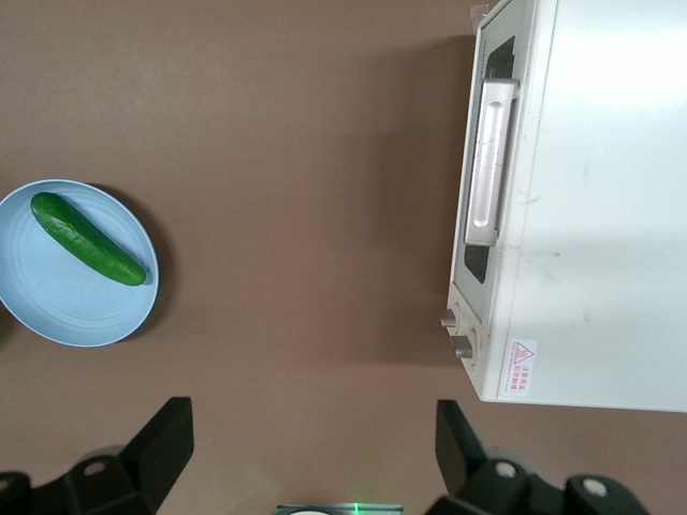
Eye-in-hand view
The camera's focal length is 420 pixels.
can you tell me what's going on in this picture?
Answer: a cucumber sits on a light blue plate on a brown surface, with a white toaster oven or microwave to the right and black gripper parts along the bottom edge.
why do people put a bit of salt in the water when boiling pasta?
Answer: it seasons the pasta as it cooks so it tastes better.
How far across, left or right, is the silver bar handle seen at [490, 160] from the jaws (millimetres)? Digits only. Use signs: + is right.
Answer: 122
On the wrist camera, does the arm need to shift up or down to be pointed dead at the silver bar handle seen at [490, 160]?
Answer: up
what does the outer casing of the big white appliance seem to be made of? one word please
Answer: metal
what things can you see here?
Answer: cucumber, plate, white oven, black gripper parts
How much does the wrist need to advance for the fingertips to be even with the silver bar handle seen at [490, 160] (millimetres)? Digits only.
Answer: 191
